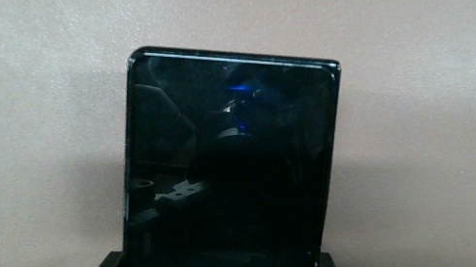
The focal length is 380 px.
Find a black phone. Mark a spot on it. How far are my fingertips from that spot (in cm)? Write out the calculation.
Where the fingertips would meet: at (219, 266), depth ≈ 16.4 cm
Black phone: at (231, 136), depth ≈ 12.9 cm
Ahead = object depth - fingertip depth = 12.9 - 16.4 = -3.5 cm
Right of the fingertips ≈ 0.6 cm
Down from the fingertips ≈ -5.8 cm
Straight-line distance = sqrt(ahead^2 + right^2 + down^2) = sqrt((-3.5)^2 + 0.6^2 + (-5.8)^2) = 6.8 cm
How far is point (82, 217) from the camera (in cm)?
15.7
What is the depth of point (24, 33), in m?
0.15
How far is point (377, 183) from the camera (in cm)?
17.8
